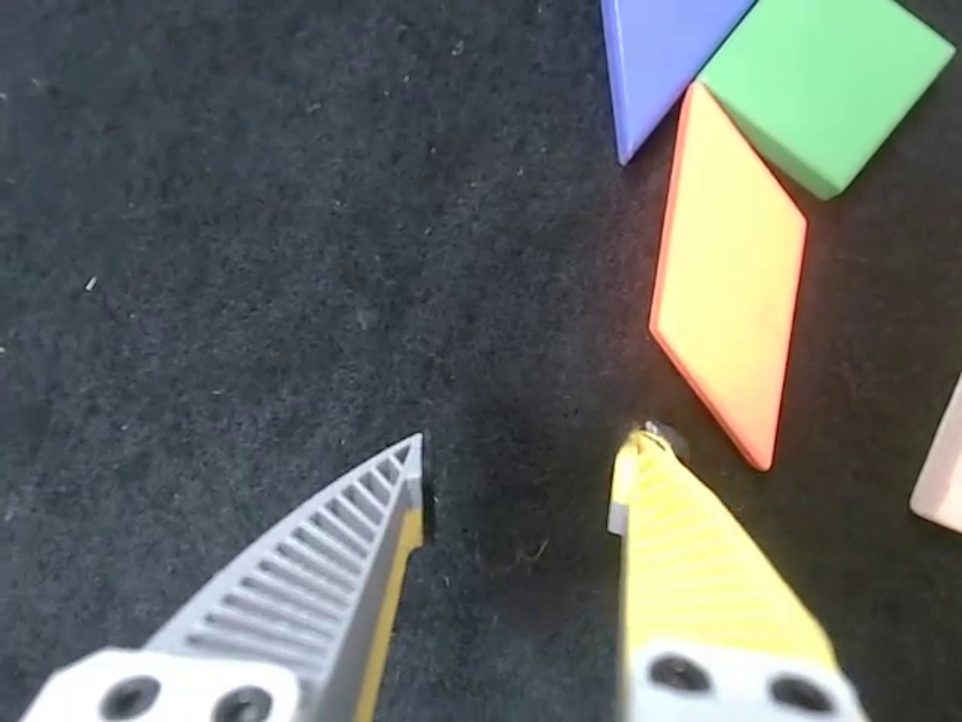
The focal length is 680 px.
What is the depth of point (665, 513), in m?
0.113
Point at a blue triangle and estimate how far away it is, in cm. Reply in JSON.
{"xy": [659, 41], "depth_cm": 13.0}
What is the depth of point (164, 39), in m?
0.143
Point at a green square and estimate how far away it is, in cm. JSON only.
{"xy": [816, 78], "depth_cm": 12.9}
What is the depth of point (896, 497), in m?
0.133
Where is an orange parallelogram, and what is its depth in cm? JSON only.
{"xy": [732, 236], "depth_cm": 12.9}
